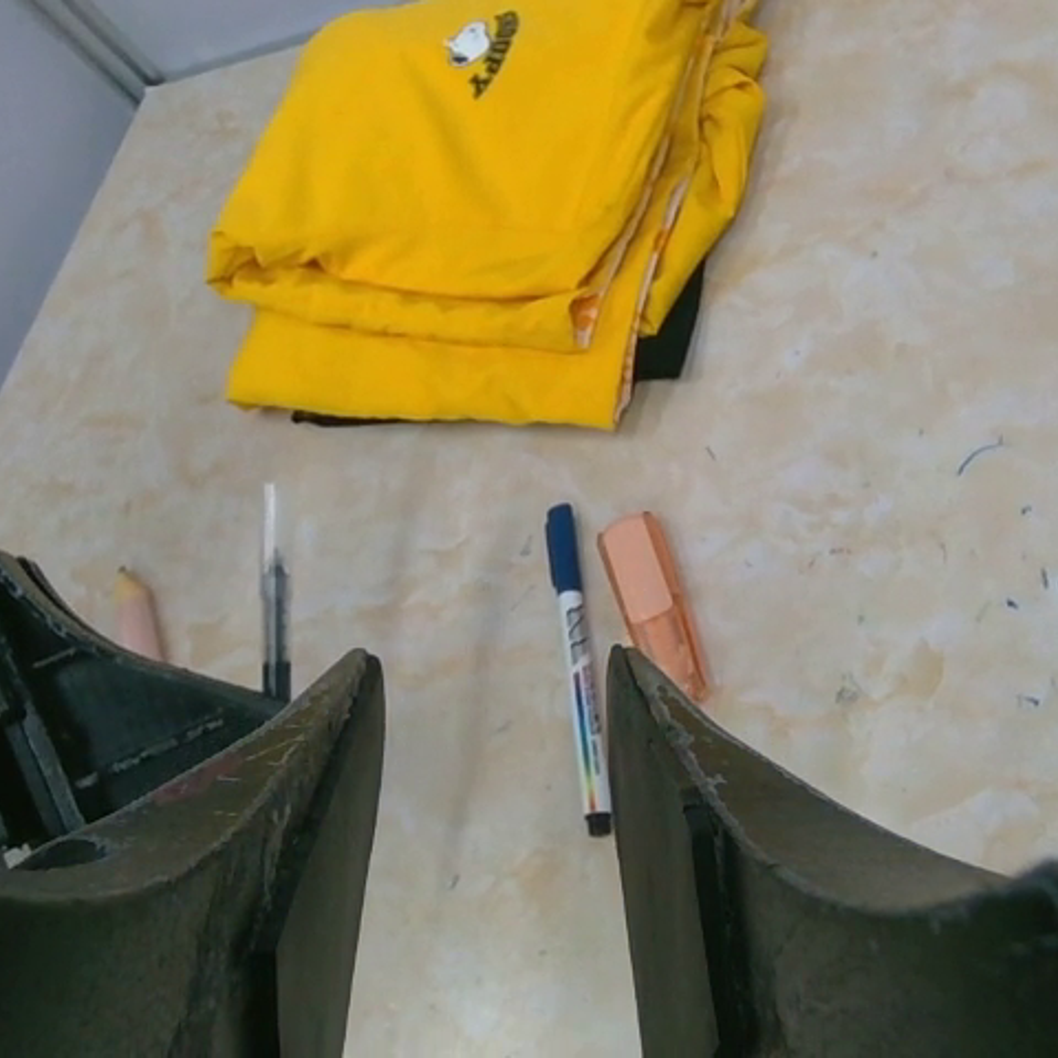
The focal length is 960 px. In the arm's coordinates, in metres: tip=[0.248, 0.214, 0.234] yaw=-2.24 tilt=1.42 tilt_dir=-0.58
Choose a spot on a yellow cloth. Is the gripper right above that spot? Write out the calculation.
Yellow cloth: pixel (503, 153)
Spot straight below the gripper: (816, 889)
Error right in the picture ≈ -0.088 m
Error up in the picture ≈ 0.353 m
Picture right, in the arm's axes = (cos(yaw), sin(yaw)) = (cos(-2.24), sin(-2.24)) = (-0.620, -0.784)
Picture up, in the arm's axes = (-sin(yaw), cos(yaw)) = (0.784, -0.620)
Move = error right × picture right + error up × picture up = -0.088 × (-0.620, -0.784) + 0.353 × (0.784, -0.620) = (0.331, -0.150) m
New position = tip + move = (0.248, 0.214) + (0.331, -0.150) = (0.579, 0.064) m
Distance to move = √(0.331² + (-0.150)²) = 0.363 m
Lined up (within 0.02 m)? 0.363 ≥ 0.02, so no
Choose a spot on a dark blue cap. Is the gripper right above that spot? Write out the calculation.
Dark blue cap: pixel (563, 530)
Spot straight below the gripper: (816, 889)
Error right in the picture ≈ -0.081 m
Error up in the picture ≈ 0.152 m
Picture right, in the arm's axes = (cos(yaw), sin(yaw)) = (cos(-2.24), sin(-2.24)) = (-0.620, -0.784)
Picture up, in the arm's axes = (-sin(yaw), cos(yaw)) = (0.784, -0.620)
Move = error right × picture right + error up × picture up = -0.081 × (-0.620, -0.784) + 0.152 × (0.784, -0.620) = (0.169, -0.031) m
New position = tip + move = (0.248, 0.214) + (0.169, -0.031) = (0.417, 0.183) m
Distance to move = √(0.169² + (-0.031)²) = 0.172 m
Lined up (within 0.02 m)? 0.172 ≥ 0.02, so no
